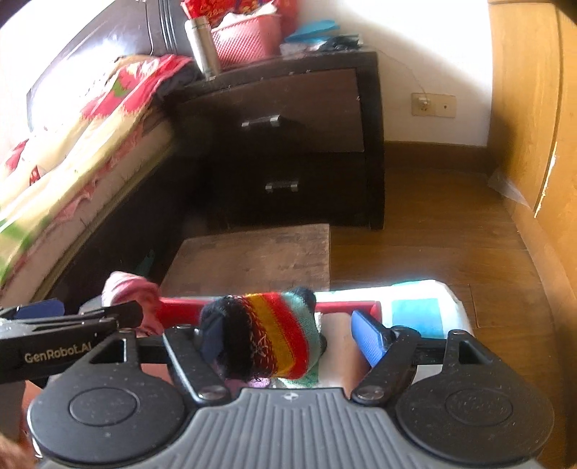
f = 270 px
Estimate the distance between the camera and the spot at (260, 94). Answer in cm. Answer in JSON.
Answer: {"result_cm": 50.9}
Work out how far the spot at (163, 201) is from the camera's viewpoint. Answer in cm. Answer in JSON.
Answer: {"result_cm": 62.9}
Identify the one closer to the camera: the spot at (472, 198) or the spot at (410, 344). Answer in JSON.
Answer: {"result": "spot at (410, 344)"}
